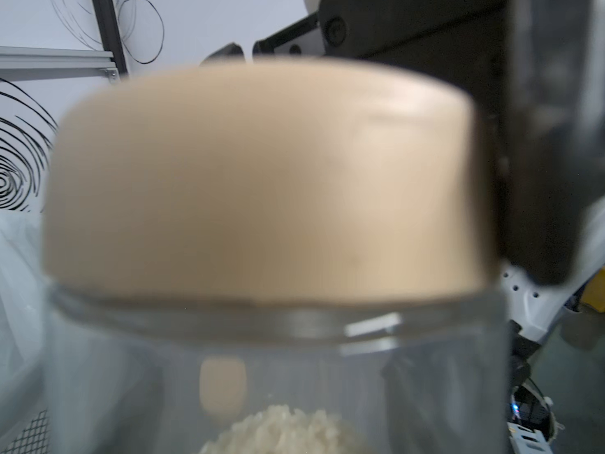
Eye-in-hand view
pixel 520,398 depth - 42.2 centimeters
distance from camera to pixel 53,17 - 48.1 centimeters
line length pixel 249,29 to pixel 520,398 - 74.1 centimeters
camera depth of pixel 348,446 - 6.1 centimeters
pixel 95,35 rearward offset from pixel 19,29 - 13.4 centimeters
pixel 161,51 depth value - 59.9 centimeters
